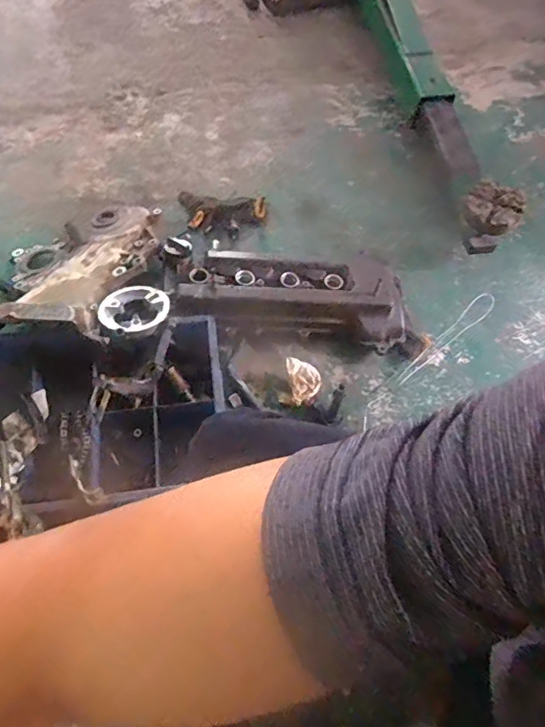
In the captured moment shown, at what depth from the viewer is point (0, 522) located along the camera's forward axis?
320 mm

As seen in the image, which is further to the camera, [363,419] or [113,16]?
[113,16]

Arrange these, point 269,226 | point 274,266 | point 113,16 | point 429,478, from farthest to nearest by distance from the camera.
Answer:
point 113,16
point 269,226
point 274,266
point 429,478

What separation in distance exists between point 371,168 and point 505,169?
34.9 cm

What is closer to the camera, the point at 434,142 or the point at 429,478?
the point at 429,478

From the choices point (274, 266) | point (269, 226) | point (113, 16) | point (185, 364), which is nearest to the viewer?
point (185, 364)

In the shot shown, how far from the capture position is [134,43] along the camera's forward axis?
141.4 centimetres

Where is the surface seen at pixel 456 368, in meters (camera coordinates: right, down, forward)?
(0.362, 0.009, 1.007)

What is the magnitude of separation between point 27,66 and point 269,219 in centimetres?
82.6

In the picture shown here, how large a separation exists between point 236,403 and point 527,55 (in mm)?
1319

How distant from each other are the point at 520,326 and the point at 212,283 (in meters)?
0.639

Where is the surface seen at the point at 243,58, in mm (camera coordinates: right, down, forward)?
(-78, -833, 1399)

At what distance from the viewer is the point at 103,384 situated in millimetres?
817

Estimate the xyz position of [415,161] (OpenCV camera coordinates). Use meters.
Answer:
(0.333, -0.469, 1.189)

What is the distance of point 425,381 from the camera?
3.225 ft

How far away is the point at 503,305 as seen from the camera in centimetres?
106.6

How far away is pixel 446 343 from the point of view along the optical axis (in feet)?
3.375

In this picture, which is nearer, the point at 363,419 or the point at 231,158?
the point at 363,419

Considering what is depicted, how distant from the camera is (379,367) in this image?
0.988 metres

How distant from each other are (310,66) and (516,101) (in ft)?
1.920

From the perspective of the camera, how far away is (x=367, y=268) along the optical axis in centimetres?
105.0

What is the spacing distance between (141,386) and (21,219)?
1.828ft

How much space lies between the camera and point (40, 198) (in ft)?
3.759
